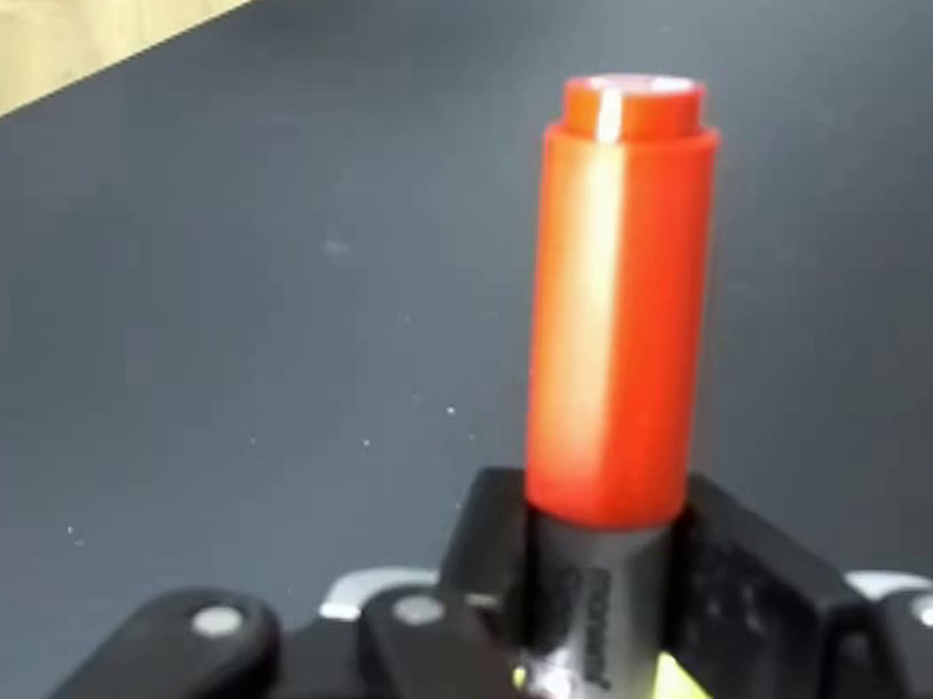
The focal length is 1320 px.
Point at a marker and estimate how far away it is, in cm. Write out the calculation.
Location: (630, 144)
Edge pixels: (528, 430), (687, 443)
Span in pixels = √((687 − 528)² + (443 − 430)²) = 160 px
Real span ≈ 1.8 cm
Depth = focal length × real span / span in pixels = 1320 × 1.8 / 160 = 14.8 cm
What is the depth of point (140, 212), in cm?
40.8
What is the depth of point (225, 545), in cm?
32.3
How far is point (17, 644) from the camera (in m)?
0.297
